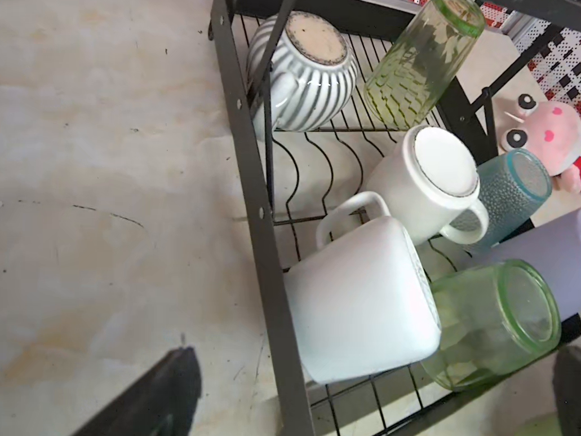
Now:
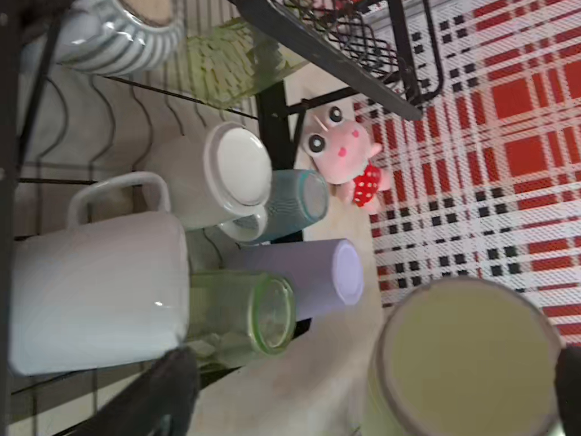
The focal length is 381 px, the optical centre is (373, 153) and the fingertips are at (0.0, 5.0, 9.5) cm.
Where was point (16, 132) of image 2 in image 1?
[262, 177]
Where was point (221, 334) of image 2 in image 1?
[477, 333]
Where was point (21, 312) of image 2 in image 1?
[301, 329]
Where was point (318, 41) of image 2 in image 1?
out of view
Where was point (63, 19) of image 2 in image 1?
[271, 84]
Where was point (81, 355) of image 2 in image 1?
[355, 362]
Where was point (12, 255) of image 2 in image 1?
[284, 284]
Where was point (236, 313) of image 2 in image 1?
[486, 309]
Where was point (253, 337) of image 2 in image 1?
[513, 332]
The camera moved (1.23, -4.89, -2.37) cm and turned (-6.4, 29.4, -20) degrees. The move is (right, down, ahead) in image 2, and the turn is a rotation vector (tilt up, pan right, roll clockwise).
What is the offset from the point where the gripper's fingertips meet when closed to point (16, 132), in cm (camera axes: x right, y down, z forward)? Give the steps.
Same point in image 1: (262, 177)
Lens distortion: small
Without the rotation = (262, 177) rotated by (6.4, -29.4, 20) degrees = (-7, 37)
Parallax in y = 37 - 132 = -95 px
Pixels from centre = 37 - 153 = -116 px
Depth = (focal length · move down - pixels from centre · move ahead) / parallax = (381 · (-4.89) - (-116) · (-2.37)) / (-95) = (-1863.09 - 274.92) / (-95) = -2138.01 / (-95) = 22.5 cm
Right of the camera = (x - centre x) · depth / focal length = (16 - 373) · 22.5 / 381 = -21.1 cm
Down from the camera = (y - centre y) · depth / focal length = (132 - 153) · 22.5 / 381 = -1.2 cm
Offset = (right, down, depth) - fingertips = (-21.1, -1.2, 22.5) - (0.0, 5.0, 9.5) = (-21.1, -6.2, 13.0) cm
Between the fingers? no
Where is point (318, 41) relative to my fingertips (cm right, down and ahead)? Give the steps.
Same point in image 1: out of view, so can't triangulate
Depth ≈ 20.9 cm
Right of the camera ≈ -3.0 cm
Down from the camera ≈ -5.7 cm
Offset = (right, down, depth) - fingertips = (-3.0, -5.7, 20.9) - (0.0, 5.0, 9.5) = (-3.0, -10.7, 11.4) cm
Between the fingers? no
